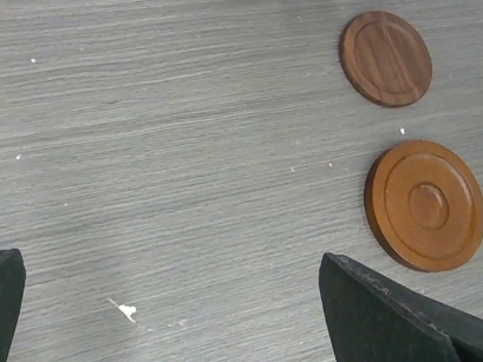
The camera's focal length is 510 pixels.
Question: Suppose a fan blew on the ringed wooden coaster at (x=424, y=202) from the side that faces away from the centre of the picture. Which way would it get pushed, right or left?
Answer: Left.

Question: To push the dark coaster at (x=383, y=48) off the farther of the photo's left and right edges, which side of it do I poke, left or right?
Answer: Right.

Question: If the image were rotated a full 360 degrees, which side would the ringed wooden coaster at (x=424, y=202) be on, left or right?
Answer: Right.

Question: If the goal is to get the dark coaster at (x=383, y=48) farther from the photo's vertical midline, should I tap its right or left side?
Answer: Left.

